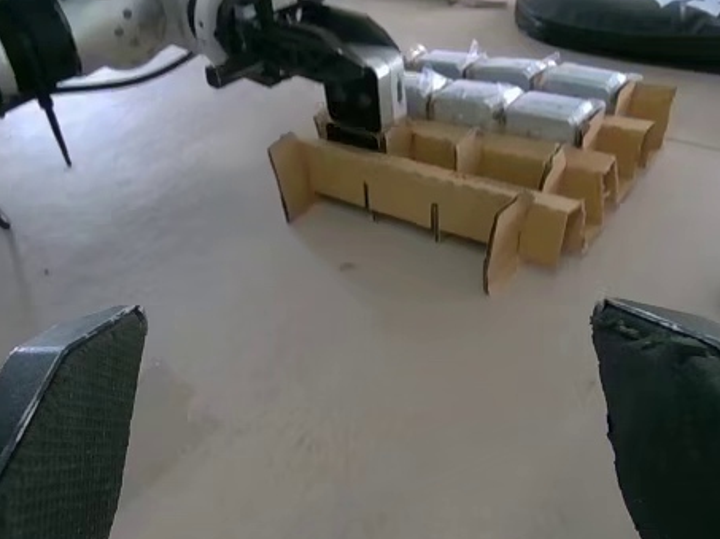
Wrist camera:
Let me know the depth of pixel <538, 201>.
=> Around 0.302m.
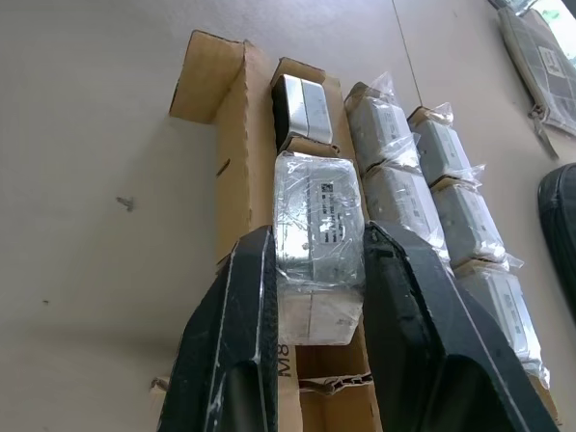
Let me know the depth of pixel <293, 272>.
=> Around 0.092m.
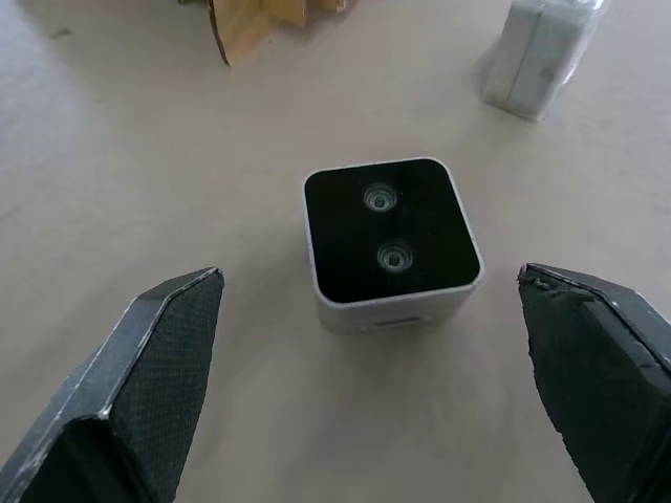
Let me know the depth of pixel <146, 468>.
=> Around 0.062m.
